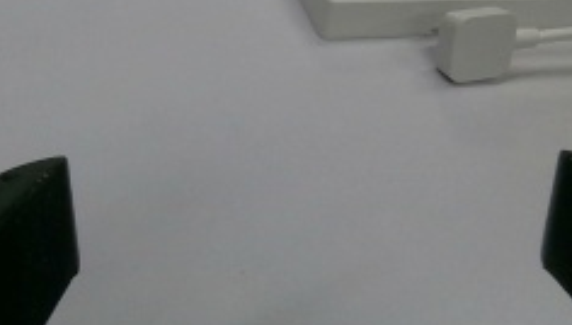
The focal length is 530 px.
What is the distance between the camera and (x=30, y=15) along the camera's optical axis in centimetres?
28.1

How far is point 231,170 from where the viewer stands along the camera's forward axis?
221mm

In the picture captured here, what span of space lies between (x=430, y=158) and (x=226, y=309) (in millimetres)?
119

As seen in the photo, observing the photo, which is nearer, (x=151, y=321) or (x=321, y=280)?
(x=151, y=321)

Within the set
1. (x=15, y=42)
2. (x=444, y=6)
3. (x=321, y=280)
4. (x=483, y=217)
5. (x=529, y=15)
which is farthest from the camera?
(x=529, y=15)

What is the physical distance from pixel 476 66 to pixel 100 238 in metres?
0.210

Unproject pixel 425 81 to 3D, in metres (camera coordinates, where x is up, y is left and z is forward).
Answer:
(0.044, -0.074, 0.286)

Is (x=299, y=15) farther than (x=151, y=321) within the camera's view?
Yes

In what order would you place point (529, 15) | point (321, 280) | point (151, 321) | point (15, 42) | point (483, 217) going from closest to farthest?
point (151, 321), point (321, 280), point (483, 217), point (15, 42), point (529, 15)

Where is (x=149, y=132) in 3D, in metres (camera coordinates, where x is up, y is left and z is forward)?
(0.013, 0.061, 0.231)

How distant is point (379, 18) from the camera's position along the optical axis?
0.988 feet

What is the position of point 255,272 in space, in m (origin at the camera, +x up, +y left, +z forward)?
(-0.039, 0.011, 0.188)

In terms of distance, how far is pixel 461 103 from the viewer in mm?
276

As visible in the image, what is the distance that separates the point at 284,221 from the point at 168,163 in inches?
2.18

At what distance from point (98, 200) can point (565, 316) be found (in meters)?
0.176

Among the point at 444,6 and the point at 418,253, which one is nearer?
the point at 418,253

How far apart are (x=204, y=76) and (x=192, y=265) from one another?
112 millimetres

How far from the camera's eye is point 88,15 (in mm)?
288

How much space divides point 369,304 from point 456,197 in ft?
0.226

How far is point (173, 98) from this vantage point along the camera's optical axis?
0.248 metres

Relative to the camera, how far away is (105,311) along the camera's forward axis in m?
0.169

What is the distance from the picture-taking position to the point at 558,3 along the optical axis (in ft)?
1.081

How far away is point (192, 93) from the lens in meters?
0.253
